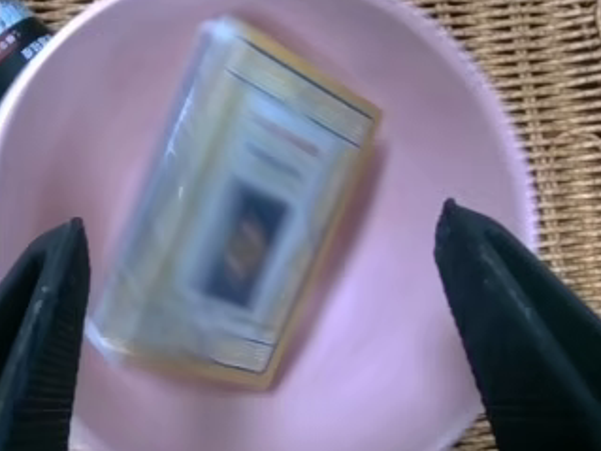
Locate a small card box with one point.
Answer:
(234, 199)

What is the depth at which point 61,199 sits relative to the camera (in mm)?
183

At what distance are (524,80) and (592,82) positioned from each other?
2.8 centimetres

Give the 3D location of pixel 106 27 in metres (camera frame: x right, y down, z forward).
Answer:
(-0.056, -0.057, 0.171)

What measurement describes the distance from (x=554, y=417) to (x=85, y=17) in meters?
0.147

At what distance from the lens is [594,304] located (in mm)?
251

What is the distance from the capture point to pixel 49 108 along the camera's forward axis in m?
0.169

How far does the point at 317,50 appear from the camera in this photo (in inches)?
7.77

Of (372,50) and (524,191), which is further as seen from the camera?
(372,50)

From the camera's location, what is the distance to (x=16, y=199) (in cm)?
16.4

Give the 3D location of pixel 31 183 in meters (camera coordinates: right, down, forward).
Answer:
(-0.079, -0.012, 0.170)

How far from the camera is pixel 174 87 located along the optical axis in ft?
0.657

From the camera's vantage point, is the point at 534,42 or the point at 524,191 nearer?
the point at 524,191

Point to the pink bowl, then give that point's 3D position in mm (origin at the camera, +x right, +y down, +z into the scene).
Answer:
(413, 368), at (32, 42, 182)

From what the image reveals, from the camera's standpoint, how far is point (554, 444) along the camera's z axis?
0.284 feet

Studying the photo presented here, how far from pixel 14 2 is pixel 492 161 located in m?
0.162

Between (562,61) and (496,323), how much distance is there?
20.0 centimetres

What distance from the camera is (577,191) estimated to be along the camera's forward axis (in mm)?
259

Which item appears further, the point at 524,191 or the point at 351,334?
the point at 351,334
